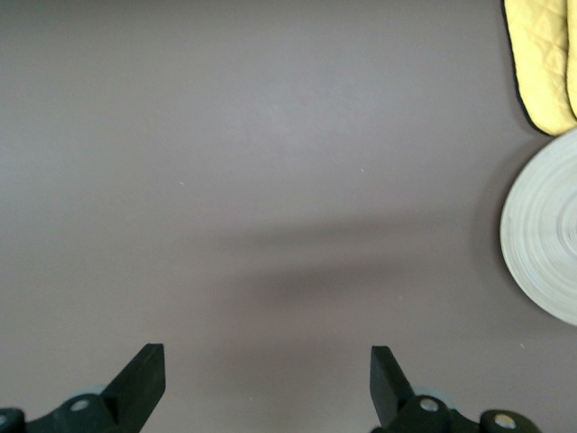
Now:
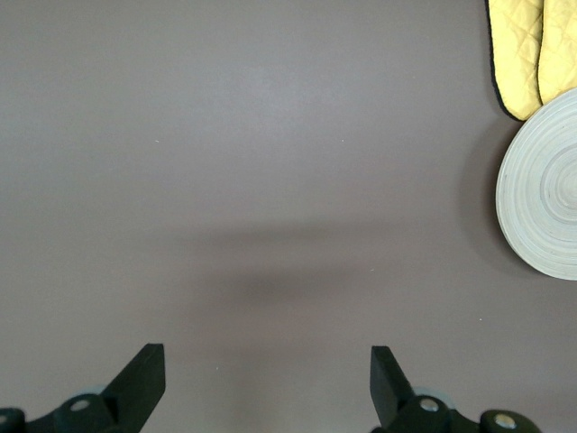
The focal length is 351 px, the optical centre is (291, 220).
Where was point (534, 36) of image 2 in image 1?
[560, 47]
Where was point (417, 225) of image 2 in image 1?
[445, 250]
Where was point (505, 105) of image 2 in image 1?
[532, 120]
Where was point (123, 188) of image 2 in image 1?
[151, 227]
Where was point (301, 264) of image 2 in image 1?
[326, 293]
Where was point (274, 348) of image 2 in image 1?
[304, 377]
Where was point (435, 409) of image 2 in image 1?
on the gripper
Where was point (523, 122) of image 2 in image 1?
[553, 137]
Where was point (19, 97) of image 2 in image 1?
[57, 149]
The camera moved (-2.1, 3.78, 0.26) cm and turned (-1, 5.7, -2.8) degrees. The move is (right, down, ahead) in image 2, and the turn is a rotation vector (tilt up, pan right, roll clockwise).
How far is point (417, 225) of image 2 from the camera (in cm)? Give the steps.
Match in image 1: (445, 250)
Lens distortion: small
Without the rotation = (445, 250) rotated by (1, -5.7, 2.8) degrees = (403, 249)
Disparity in y = 249 - 225 = 24 px
Pixels from centre = 249 - 220 = 29 px
Depth = (focal length · move down - pixels from centre · move ahead) / disparity = (351 · 3.78 - 29 · 0.26) / 24 = (1326.78 - 7.54) / 24 = 1319.24 / 24 = 55.0 cm
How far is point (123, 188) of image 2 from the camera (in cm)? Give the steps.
Match in image 1: (151, 227)
Lens distortion: small
Without the rotation = (151, 227) rotated by (1, -5.7, 2.8) degrees = (109, 213)
Disparity in y = 213 - 188 = 25 px
Pixels from centre = 213 - 220 = -7 px
Depth = (focal length · move down - pixels from centre · move ahead) / disparity = (351 · 3.78 - (-7) · 0.26) / 25 = (1326.78 - (-1.82)) / 25 = 1328.6 / 25 = 53.1 cm
